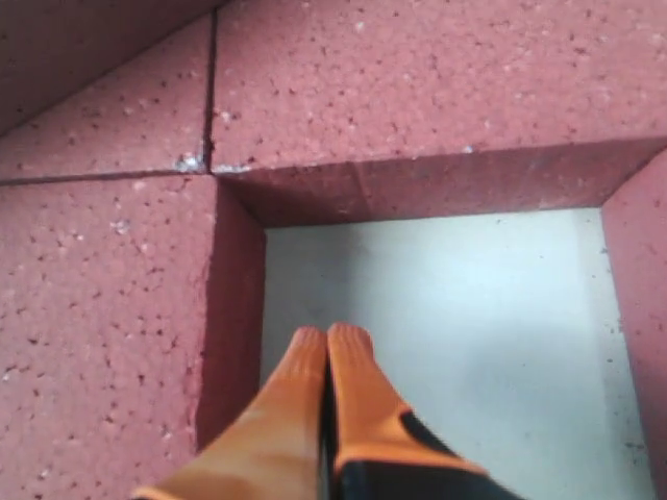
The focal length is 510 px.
What depth would a depth sensor at the camera report for the bricks near <438, 185>, in centimetres? A rough figure will do. Digits only.
14
Quick one: depth of point <485, 450>, in centimetres? A rough figure will do. Digits only.
14
Can you tell how far point <320, 38> is from the camera, in centimetres? A rough figure will do. Digits only.
13
Which is the more distant of point <359, 464> and point <216, 140>?
point <216, 140>
Given 20 centimetres, is point <30, 167> nearer the camera than that? (yes/no)
yes
how far away is point <377, 26> from the camera in this shot
Use centimetres. A rough figure will do. Digits only.
13
